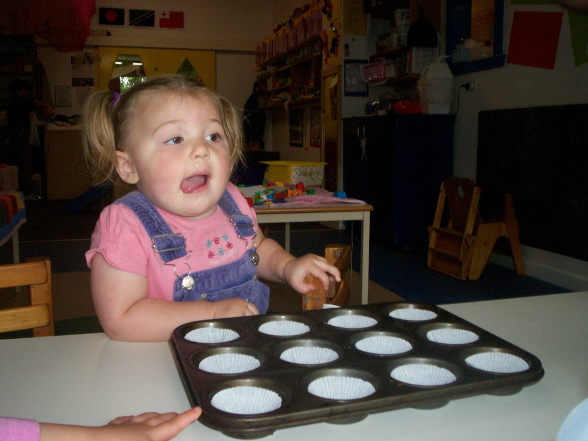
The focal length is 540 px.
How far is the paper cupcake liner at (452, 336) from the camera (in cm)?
59.1
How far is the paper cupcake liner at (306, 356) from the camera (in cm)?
54.5
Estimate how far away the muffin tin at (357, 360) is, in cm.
51.0
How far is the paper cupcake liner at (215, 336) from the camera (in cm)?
59.2
